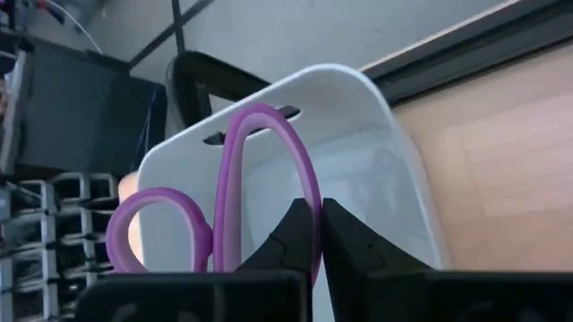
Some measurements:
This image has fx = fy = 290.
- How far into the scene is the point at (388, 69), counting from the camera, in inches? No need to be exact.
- Estimated at 6in.
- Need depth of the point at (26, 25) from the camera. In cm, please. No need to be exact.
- Its depth is about 305cm.
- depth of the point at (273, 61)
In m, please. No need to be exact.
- Estimated at 1.32m.
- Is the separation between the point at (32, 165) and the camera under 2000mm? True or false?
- True.
